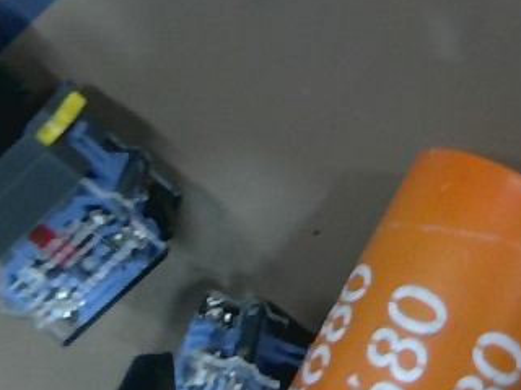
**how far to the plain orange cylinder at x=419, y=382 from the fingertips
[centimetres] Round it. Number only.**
2

